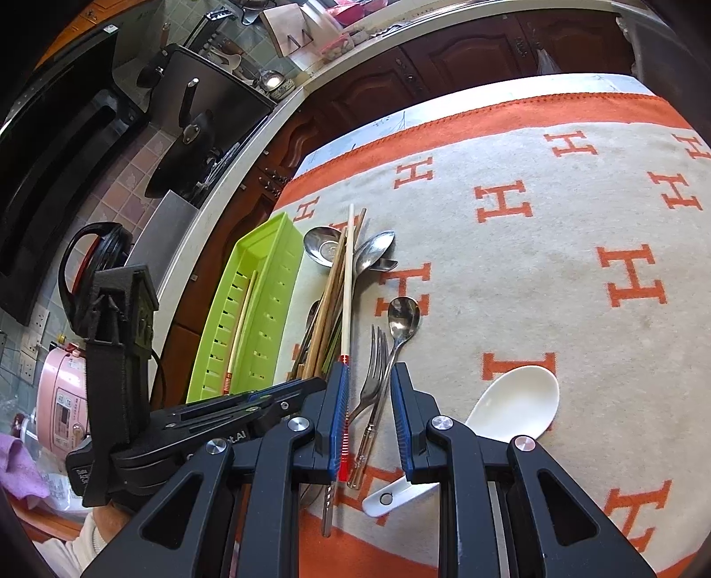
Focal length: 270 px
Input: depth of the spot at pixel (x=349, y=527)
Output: About 14.7 centimetres.
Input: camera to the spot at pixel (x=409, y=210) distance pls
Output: About 25.1 centimetres.
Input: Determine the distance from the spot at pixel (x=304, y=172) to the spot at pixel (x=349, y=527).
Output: About 54.4 centimetres.
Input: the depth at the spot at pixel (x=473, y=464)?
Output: About 6.0 centimetres.
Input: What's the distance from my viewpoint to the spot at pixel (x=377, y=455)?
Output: About 16.5 centimetres.
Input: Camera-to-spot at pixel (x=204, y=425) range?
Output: About 10.4 centimetres.
